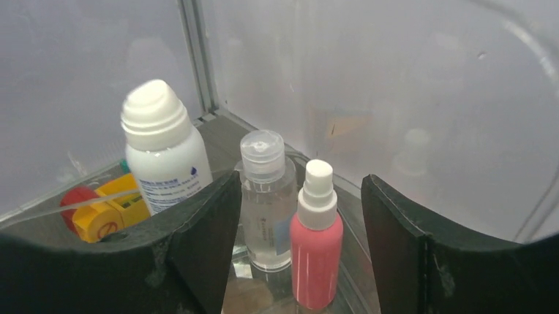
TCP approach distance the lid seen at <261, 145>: 4.0 centimetres
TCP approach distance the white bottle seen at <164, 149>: 2.4 centimetres
